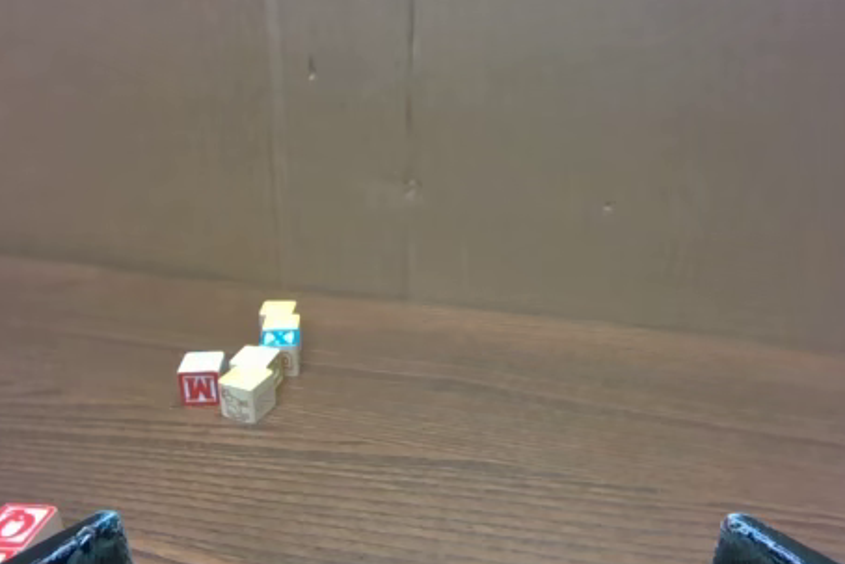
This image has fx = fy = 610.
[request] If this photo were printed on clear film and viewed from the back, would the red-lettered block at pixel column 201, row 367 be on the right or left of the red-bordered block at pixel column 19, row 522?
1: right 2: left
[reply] 2: left
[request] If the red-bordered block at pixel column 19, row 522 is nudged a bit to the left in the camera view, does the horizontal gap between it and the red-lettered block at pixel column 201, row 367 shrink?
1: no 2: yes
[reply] 1: no
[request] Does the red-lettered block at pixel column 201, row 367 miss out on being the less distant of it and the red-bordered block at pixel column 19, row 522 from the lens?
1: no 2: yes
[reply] 2: yes
